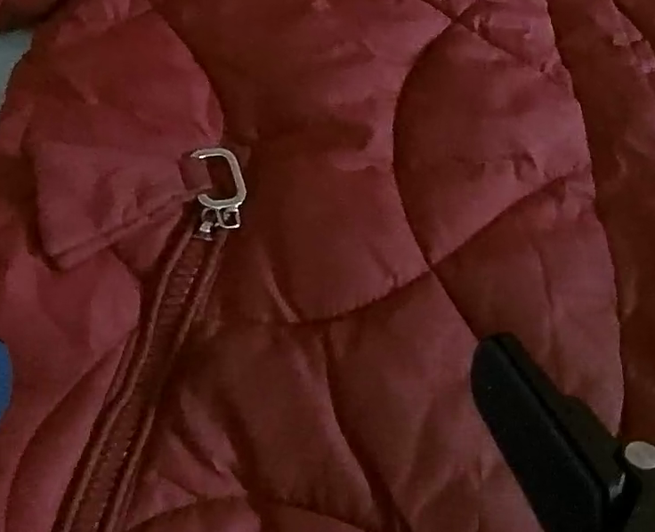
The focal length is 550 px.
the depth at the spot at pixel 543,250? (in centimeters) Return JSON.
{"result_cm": 18.3}
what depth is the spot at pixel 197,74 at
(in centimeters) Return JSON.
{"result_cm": 19.0}
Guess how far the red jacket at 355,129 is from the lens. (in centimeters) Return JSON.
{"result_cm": 18.6}
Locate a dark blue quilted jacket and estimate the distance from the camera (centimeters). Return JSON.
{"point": null, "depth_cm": null}
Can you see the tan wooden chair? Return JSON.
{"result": false}
